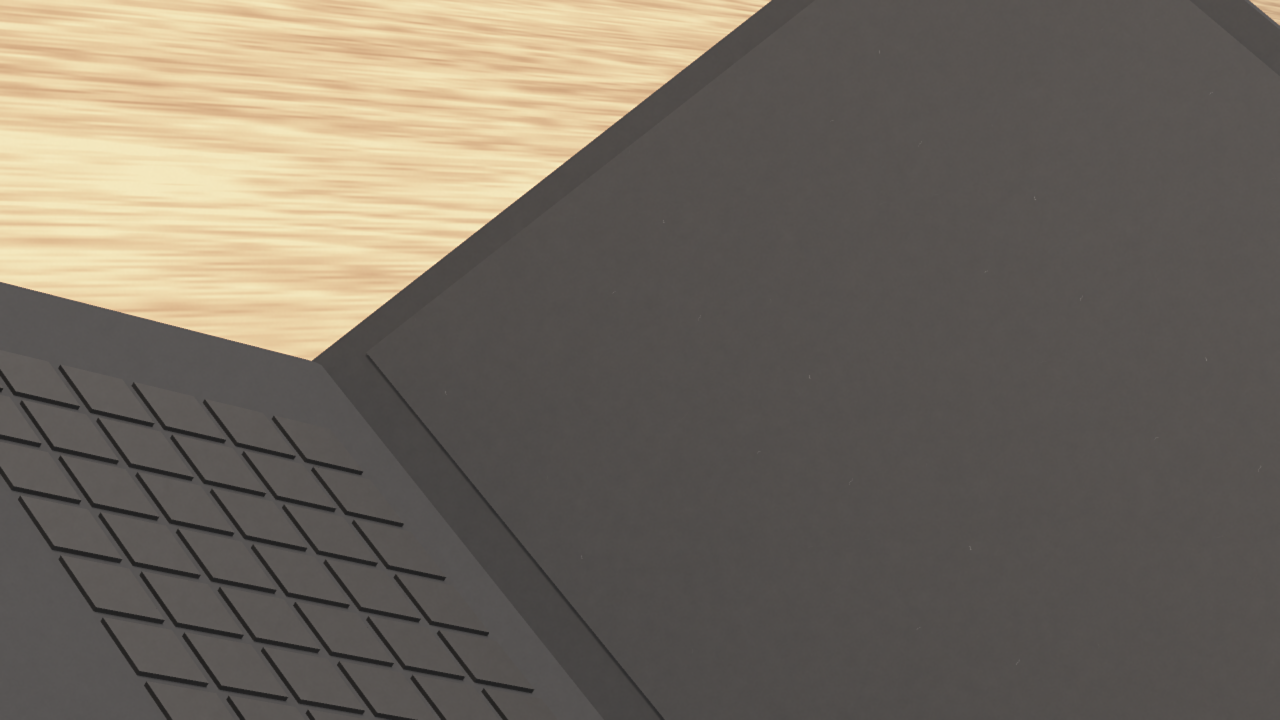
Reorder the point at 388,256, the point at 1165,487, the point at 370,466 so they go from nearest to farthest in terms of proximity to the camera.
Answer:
1. the point at 1165,487
2. the point at 370,466
3. the point at 388,256

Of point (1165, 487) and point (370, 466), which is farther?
point (370, 466)

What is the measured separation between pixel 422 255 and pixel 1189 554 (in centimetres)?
31.6

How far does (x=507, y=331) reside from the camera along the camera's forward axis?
87.5 cm

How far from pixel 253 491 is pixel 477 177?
32.6 cm

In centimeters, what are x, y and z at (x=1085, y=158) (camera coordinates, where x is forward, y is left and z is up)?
(84.1, -9.4, 4.3)

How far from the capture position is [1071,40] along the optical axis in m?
0.861

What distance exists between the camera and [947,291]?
834mm

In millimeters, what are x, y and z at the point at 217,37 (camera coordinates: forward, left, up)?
(1101, 117, 90)

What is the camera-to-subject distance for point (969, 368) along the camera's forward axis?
821mm

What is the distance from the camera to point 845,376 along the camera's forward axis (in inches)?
32.75

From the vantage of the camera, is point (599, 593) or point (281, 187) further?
point (281, 187)

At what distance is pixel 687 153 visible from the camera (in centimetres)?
88.5

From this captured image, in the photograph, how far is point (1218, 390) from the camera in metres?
0.794

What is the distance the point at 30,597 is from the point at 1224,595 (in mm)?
229

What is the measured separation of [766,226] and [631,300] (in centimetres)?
3.4

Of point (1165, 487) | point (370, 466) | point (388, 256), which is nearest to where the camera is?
point (1165, 487)

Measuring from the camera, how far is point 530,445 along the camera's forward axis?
854 millimetres

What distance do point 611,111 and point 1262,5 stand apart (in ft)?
3.299

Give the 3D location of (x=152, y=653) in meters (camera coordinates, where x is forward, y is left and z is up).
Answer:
(0.717, 0.088, -0.053)

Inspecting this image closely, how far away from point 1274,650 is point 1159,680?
0.075 feet

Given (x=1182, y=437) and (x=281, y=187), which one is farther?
(x=281, y=187)

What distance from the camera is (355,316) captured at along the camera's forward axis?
968 mm
